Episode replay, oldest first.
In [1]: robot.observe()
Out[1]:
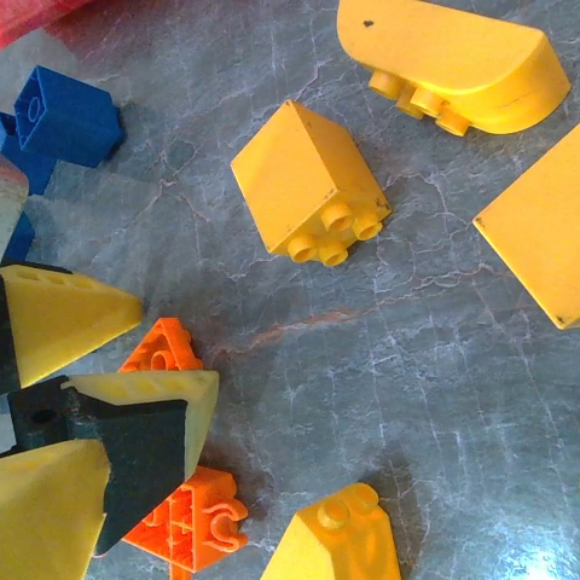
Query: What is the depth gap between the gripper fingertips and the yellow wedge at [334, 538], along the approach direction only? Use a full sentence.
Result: To be level with the yellow wedge at [334, 538], the gripper must still advance 2.0 cm.
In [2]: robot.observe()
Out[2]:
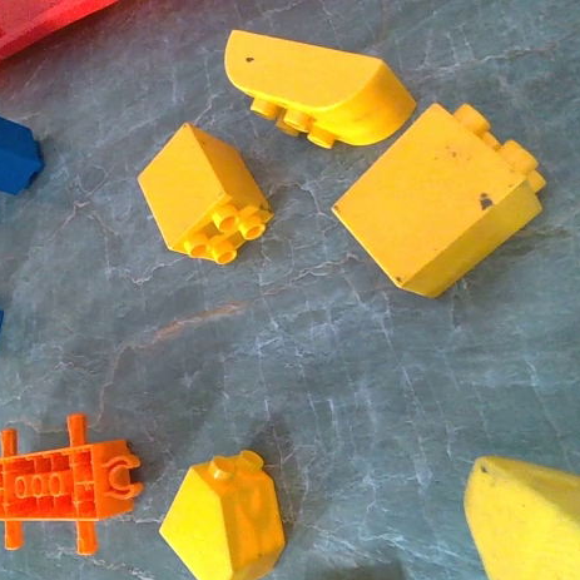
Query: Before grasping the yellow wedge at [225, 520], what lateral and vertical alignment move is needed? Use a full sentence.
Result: Relative to where the gripper currently aims, the yellow wedge at [225, 520] lies 0.1 cm right and 6.0 cm down.
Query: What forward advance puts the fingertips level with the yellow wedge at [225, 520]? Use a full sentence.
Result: The axial distance from the jaws to the yellow wedge at [225, 520] is 4.0 cm.
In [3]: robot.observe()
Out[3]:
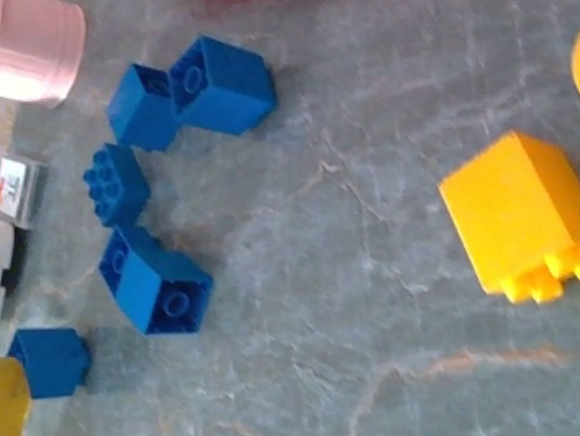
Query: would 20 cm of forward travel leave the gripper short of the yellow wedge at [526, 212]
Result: no
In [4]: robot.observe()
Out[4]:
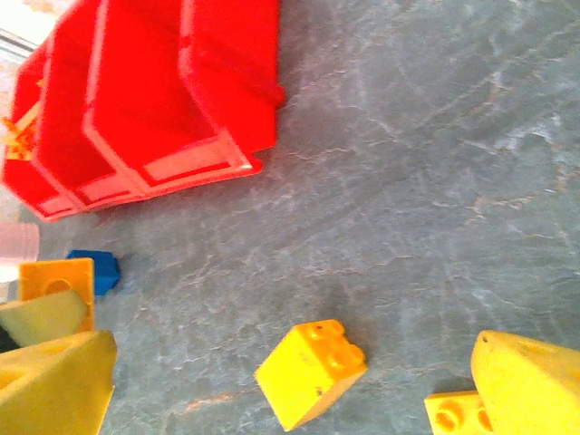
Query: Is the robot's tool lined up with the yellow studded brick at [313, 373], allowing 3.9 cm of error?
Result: no
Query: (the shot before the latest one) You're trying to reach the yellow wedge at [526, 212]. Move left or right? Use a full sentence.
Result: In the photo, the yellow wedge at [526, 212] is found to the right of the gripper.
